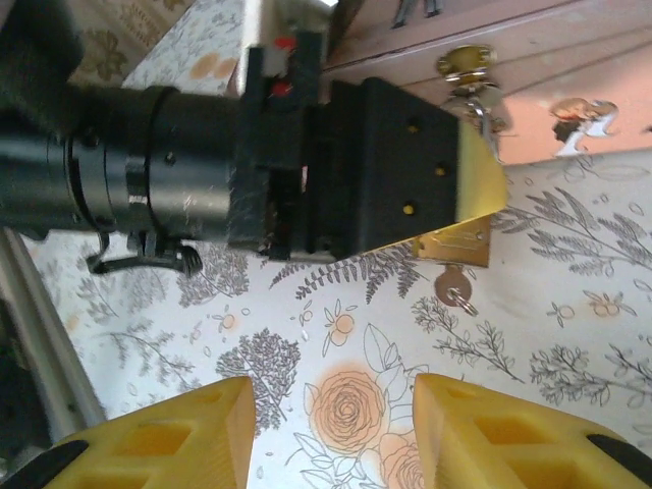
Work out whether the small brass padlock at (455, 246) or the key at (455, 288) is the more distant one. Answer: key
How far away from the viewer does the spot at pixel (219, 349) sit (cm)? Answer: 24.6
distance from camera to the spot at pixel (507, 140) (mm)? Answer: 192
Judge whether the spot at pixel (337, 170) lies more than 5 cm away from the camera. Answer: Yes
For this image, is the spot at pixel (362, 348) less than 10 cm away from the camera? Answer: No
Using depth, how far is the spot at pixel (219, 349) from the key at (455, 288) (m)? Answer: 0.146
